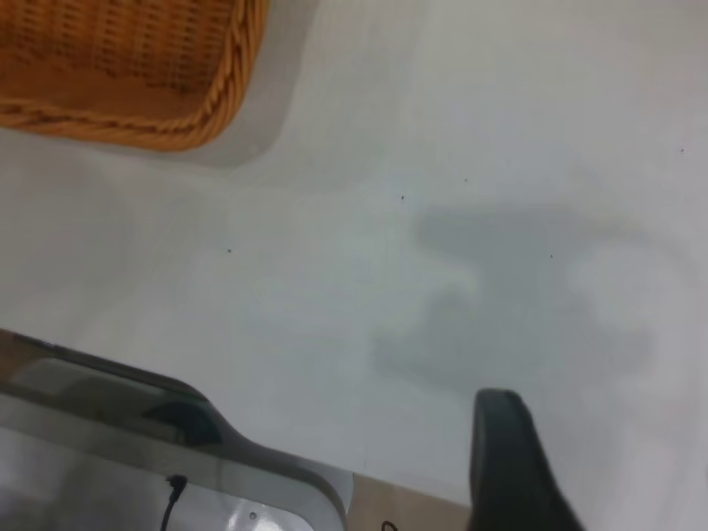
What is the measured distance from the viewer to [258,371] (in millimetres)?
412

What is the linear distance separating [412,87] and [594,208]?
12.7 centimetres

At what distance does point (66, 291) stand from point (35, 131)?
0.124 metres

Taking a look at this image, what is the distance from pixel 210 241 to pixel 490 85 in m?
0.190

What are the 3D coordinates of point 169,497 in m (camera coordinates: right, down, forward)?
(-0.160, 0.204, 0.611)

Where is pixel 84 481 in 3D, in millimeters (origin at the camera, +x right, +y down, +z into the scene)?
(-241, 193, 622)

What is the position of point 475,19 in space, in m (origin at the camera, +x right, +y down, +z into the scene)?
(0.074, -0.146, 0.392)

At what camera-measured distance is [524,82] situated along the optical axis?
1.286 feet

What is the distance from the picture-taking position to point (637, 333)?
394 mm

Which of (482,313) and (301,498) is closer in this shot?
(482,313)

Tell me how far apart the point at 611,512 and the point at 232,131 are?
0.319m

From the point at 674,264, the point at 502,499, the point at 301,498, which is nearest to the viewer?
the point at 502,499

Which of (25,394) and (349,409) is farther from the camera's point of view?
(25,394)

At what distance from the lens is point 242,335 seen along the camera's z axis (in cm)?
41.1

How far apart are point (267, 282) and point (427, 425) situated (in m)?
0.130

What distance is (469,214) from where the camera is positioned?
39.8 cm

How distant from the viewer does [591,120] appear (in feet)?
1.281

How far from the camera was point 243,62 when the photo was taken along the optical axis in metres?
0.310

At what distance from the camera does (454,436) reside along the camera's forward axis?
15.94 inches

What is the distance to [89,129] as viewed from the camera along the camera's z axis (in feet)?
1.042

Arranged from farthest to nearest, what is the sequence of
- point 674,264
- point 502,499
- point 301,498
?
point 301,498
point 674,264
point 502,499

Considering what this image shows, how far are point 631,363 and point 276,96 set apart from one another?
0.261 m

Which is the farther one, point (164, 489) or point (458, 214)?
point (164, 489)
